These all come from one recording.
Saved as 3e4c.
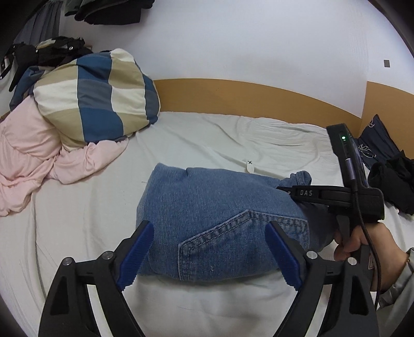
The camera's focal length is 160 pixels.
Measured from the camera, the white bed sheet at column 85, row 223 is 21.7 centimetres away.
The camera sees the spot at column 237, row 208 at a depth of 15.0 centimetres.
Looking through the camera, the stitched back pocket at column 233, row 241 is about 13.3 centimetres away.
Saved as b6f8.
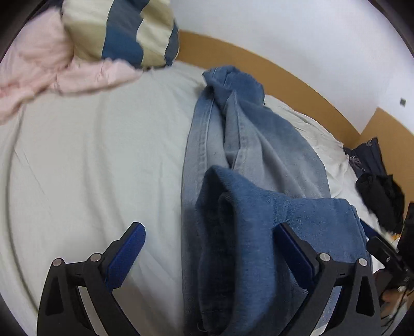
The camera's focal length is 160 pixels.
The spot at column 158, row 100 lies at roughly 29.5 centimetres from the camera.
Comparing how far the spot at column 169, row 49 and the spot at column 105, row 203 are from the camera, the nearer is the spot at column 105, row 203.
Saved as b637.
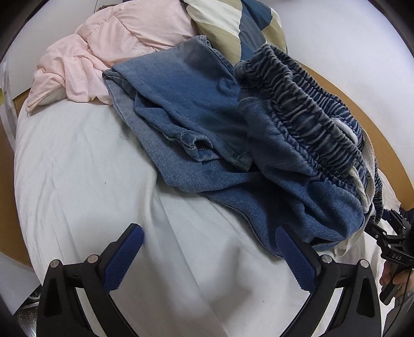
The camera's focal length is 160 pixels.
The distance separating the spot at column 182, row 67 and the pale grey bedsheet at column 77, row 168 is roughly 29.1 centimetres.
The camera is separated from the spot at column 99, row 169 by 15.0 centimetres.
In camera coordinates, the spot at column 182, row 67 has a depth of 28.9 centimetres.
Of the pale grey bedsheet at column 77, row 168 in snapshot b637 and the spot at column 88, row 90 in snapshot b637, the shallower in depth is the pale grey bedsheet at column 77, row 168 in snapshot b637.
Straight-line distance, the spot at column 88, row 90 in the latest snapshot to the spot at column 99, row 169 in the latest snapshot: 21.4 centimetres.
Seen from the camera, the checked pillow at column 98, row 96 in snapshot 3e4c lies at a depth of 41.7 centimetres.
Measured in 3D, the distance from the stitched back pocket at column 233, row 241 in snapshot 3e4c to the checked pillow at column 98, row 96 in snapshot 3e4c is 61.1 centimetres.
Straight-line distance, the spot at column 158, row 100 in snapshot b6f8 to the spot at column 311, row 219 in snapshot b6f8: 33.2 centimetres.
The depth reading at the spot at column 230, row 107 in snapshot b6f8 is 27.1 centimetres.
